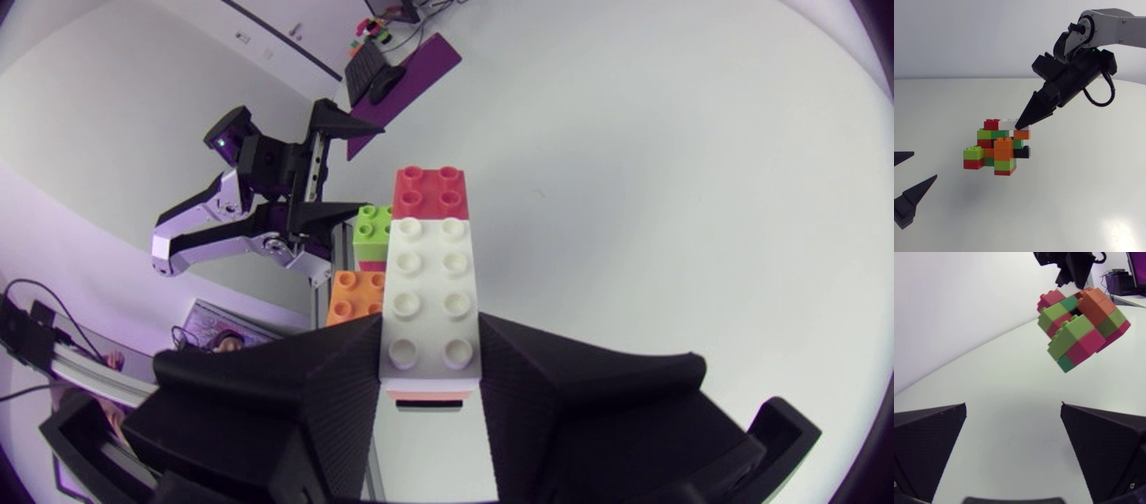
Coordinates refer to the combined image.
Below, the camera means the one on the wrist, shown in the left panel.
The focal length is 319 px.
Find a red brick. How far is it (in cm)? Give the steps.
Position in the image: (431, 193)
Edge pixels: (394, 193), (465, 193)
Apparent size = 465 - 394 = 71 px
True size: about 3.1 cm
Distance = focal length * true size / apparent size = 319 * 3.1 / 71 = 13.9 cm
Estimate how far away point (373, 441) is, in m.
0.35
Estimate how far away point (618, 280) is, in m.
0.25
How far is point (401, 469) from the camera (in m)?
0.31
